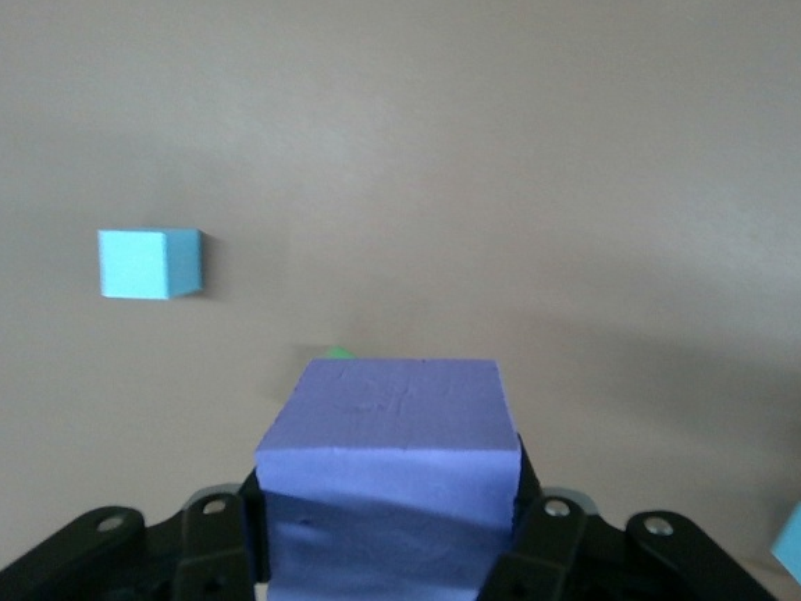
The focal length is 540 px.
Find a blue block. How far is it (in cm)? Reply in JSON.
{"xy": [148, 263], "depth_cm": 46.9}
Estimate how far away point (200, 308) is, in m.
0.533
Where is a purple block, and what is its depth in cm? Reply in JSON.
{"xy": [390, 458], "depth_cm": 11.2}
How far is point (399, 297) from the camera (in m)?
0.517
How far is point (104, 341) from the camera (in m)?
0.544
